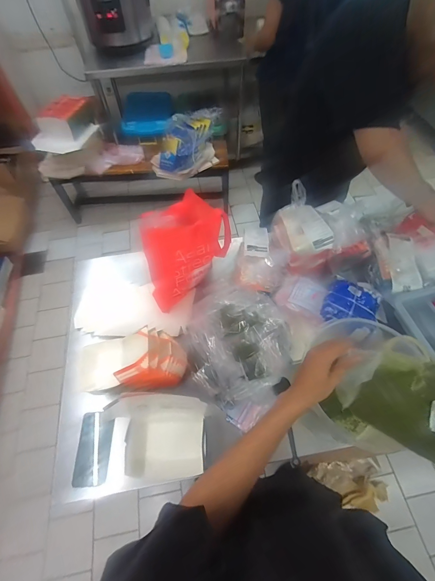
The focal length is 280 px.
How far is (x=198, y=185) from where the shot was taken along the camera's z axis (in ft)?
7.678

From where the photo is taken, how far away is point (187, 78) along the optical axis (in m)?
2.038

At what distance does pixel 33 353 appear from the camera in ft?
5.683

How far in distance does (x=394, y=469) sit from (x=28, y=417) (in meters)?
1.945

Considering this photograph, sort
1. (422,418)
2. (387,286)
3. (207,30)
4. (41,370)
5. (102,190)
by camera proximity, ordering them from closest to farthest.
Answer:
(422,418)
(387,286)
(41,370)
(207,30)
(102,190)

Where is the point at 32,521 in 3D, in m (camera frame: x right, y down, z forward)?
(-0.936, 1.168, 1.413)

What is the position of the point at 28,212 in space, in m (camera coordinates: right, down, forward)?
(-1.389, -0.570, 2.048)

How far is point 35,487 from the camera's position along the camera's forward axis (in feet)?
4.823

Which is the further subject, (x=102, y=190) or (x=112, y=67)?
(x=102, y=190)

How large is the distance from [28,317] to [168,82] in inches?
77.49

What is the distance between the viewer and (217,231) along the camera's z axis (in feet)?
2.398

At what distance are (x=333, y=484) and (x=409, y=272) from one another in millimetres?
972

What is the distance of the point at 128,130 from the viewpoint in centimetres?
209.1

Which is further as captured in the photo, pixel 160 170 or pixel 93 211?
pixel 93 211

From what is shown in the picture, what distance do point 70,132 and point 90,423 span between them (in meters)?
1.585

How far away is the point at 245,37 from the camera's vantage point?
71.93 inches

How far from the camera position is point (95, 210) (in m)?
2.339

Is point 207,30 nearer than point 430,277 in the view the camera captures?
No

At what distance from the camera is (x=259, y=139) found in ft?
7.477

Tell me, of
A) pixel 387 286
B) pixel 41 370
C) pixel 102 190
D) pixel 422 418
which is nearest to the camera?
pixel 422 418

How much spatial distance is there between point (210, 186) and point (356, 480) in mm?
2131

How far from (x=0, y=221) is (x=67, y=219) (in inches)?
16.01

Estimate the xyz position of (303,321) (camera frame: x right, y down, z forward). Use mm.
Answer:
(244, 90, 798)
